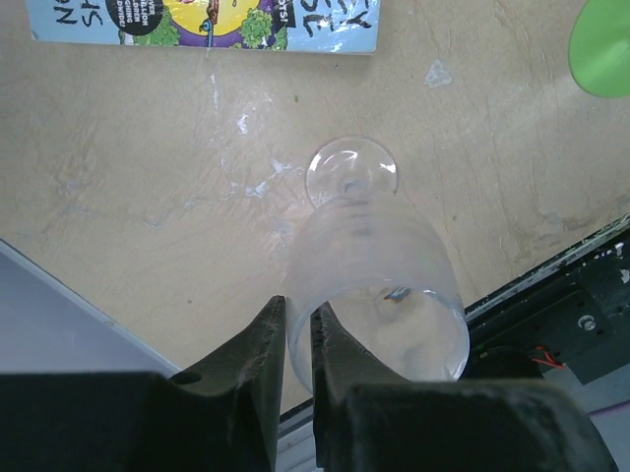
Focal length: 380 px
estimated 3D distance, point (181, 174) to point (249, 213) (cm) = 6
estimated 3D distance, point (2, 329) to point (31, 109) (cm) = 19
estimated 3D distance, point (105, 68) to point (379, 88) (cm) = 18
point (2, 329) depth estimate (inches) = 13
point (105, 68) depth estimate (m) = 0.25
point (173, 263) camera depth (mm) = 320
